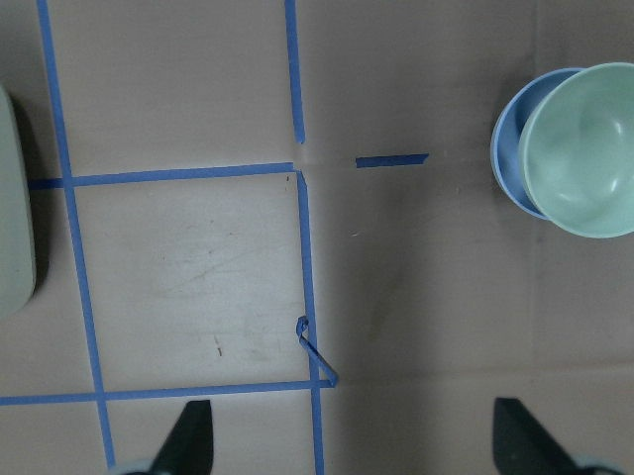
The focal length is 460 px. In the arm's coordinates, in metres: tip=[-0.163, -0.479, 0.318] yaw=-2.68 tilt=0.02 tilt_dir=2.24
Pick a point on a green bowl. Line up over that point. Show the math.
Green bowl: at (578, 136)
Going straight down, the gripper lands at: (332, 255)
Offset right in the picture ~ 0.239 m
Offset up in the picture ~ 0.116 m
Picture right, in the arm's axes = (cos(yaw), sin(yaw)) = (cos(-2.68), sin(-2.68)) = (-0.895, -0.445)
Picture up, in the arm's axes = (-sin(yaw), cos(yaw)) = (0.445, -0.895)
Move = offset right * picture right + offset up * picture up = 0.239 * (-0.895, -0.445) + 0.116 * (0.445, -0.895) = (-0.162, -0.210) m
Target = tip + move = (-0.163, -0.479) + (-0.162, -0.210) = (-0.325, -0.689) m
Distance to move = sqrt((-0.162)**2 + (-0.210)**2) = 0.265 m
Lined up to begin with (within 0.02 m)? 0.265 >= 0.02, so no
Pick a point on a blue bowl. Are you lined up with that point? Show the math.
Blue bowl: at (511, 121)
Going straight down, the gripper lands at: (332, 255)
Offset right in the picture ~ 0.162 m
Offset up in the picture ~ 0.127 m
Picture right, in the arm's axes = (cos(yaw), sin(yaw)) = (cos(-2.68), sin(-2.68)) = (-0.895, -0.445)
Picture up, in the arm's axes = (-sin(yaw), cos(yaw)) = (0.445, -0.895)
Move = offset right * picture right + offset up * picture up = 0.162 * (-0.895, -0.445) + 0.127 * (0.445, -0.895) = (-0.088, -0.186) m
Target = tip + move = (-0.163, -0.479) + (-0.088, -0.186) = (-0.251, -0.665) m
Distance to move = sqrt((-0.088)**2 + (-0.186)**2) = 0.206 m
Lined up (within 0.02 m)? 0.206 >= 0.02, so no
